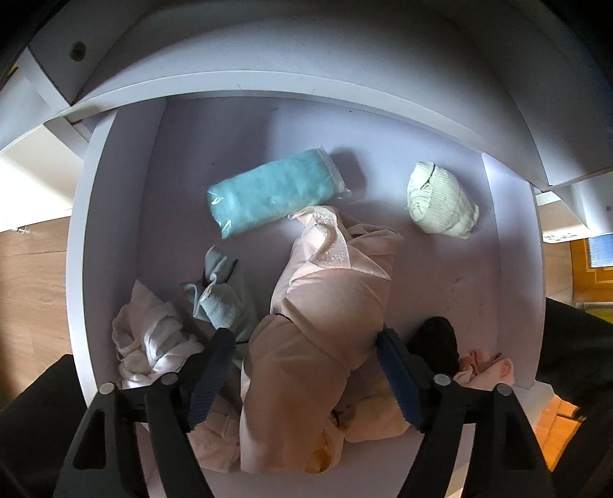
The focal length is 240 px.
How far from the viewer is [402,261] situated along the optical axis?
27.7cm

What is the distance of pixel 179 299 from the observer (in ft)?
0.680

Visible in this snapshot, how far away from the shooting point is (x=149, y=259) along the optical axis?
0.210m

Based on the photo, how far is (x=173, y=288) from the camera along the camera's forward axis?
0.689 ft

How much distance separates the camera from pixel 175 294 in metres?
0.208

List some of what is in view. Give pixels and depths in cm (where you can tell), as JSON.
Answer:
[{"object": "bagged teal towel", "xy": [272, 192]}, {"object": "pale pink garment", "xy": [318, 307]}, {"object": "crumpled white cloth", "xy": [149, 337], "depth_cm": 14.1}, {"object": "white drawer", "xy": [115, 184]}, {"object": "grey-blue cloth", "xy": [222, 295]}]

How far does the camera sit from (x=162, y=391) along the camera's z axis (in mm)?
58

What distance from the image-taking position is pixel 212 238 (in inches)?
8.99

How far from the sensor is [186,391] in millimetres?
63
